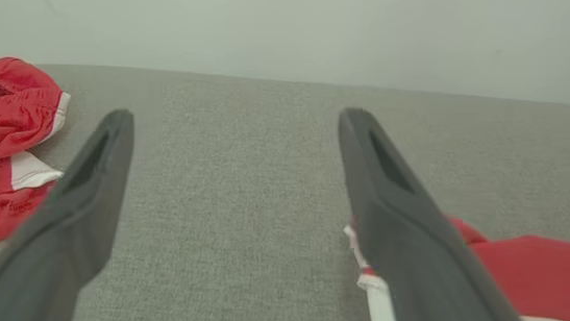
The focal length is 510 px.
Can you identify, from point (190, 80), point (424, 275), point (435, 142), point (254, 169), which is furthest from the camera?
point (190, 80)

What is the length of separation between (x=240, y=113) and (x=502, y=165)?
0.202 meters

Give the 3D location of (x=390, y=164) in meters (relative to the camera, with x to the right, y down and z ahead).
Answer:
(0.019, 0.000, 0.096)

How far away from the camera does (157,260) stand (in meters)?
0.277

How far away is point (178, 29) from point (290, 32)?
0.144m

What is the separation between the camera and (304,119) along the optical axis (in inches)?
16.55

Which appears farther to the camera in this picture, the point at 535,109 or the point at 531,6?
the point at 531,6

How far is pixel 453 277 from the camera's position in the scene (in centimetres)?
7.6

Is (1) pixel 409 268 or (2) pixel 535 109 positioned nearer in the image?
(1) pixel 409 268

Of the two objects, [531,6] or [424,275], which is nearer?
[424,275]

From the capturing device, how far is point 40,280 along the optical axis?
6.9 cm

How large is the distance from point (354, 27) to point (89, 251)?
23.47 inches

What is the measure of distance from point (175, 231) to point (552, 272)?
197mm

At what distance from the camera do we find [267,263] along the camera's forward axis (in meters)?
0.282

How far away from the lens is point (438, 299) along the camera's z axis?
7.5 cm

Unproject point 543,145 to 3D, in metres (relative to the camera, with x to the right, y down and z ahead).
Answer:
(0.204, -0.013, 0.424)

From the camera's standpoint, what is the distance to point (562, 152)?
1.370 ft

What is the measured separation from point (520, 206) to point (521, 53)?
38.6 centimetres

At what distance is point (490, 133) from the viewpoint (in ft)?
1.423

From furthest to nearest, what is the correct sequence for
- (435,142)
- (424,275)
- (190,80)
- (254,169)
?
1. (190,80)
2. (435,142)
3. (254,169)
4. (424,275)

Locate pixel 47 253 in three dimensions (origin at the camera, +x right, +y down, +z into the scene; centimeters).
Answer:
(-3.5, 1.4, 7.2)

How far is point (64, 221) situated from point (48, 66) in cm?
50.4

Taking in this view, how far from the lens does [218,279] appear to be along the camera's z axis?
271 mm
